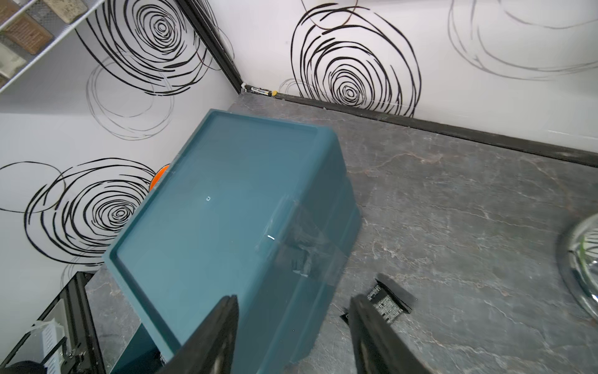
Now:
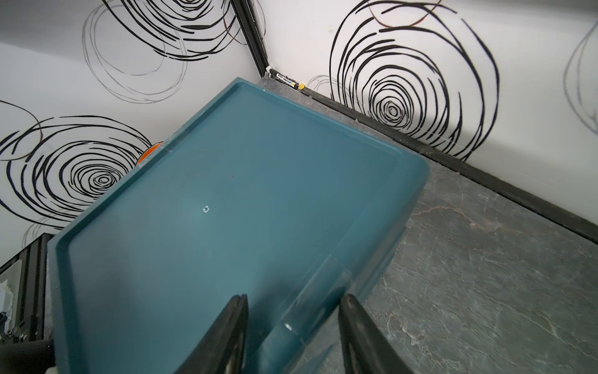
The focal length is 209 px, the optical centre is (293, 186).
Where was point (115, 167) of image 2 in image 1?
[128, 199]
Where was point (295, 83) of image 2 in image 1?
[269, 91]
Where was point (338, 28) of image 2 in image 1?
[291, 39]
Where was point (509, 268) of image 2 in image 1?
[452, 183]
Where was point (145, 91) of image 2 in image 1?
[143, 128]
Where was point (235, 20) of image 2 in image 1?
[207, 51]
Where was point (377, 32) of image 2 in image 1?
[321, 35]
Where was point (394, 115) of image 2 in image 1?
[352, 96]
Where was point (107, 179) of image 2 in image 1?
[123, 212]
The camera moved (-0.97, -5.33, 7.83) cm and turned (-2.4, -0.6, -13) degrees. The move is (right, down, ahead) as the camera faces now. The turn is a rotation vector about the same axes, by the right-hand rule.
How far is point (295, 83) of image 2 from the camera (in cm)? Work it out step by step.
In image 1: (269, 91)
Lens distortion: small, but non-square pixels can throw off triangulation
Depth by eye ≈ 58.3 cm
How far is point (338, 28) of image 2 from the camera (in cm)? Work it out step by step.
In image 1: (291, 39)
Lens distortion: small, but non-square pixels can throw off triangulation
Depth by eye ≈ 39.5 cm
